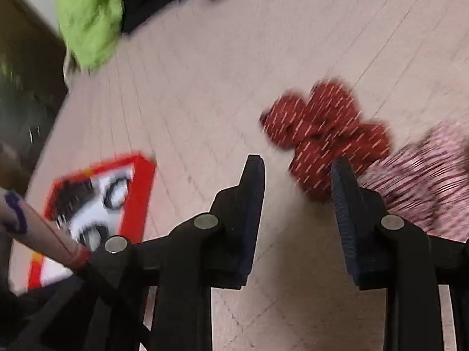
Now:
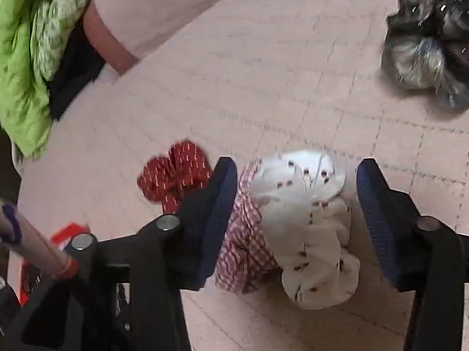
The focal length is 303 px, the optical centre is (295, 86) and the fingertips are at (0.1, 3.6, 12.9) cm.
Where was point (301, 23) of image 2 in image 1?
out of view
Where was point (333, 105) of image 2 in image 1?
out of view
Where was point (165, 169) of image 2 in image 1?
[304, 111]
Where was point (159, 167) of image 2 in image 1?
[298, 107]
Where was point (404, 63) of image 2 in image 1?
out of view
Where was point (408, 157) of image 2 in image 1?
out of view
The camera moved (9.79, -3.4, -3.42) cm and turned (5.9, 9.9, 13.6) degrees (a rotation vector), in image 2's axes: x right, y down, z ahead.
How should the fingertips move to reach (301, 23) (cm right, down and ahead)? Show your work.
Match in image 1: out of view, so can't triangulate
Depth by eye: about 33.6 cm
Right of the camera = (x - centre x) * depth / focal length = (301 - 295) * 33.6 / 303 = 0.7 cm
Down from the camera = (y - centre y) * depth / focal length = (23 - 86) * 33.6 / 303 = -7.0 cm
Offset = (right, down, depth) - fingertips = (0.7, -7.0, 33.6) - (0.1, 3.6, 12.9) = (0.6, -10.6, 20.7) cm
Between the fingers? no
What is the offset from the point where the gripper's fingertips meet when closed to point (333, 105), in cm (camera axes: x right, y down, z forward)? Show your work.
Match in image 1: out of view, so can't triangulate
Depth by eye: about 24.8 cm
Right of the camera = (x - centre x) * depth / focal length = (333 - 295) * 24.8 / 303 = 3.1 cm
Down from the camera = (y - centre y) * depth / focal length = (105 - 86) * 24.8 / 303 = 1.6 cm
Offset = (right, down, depth) - fingertips = (3.1, 1.6, 24.8) - (0.1, 3.6, 12.9) = (3.0, -2.0, 11.9) cm
Between the fingers? no
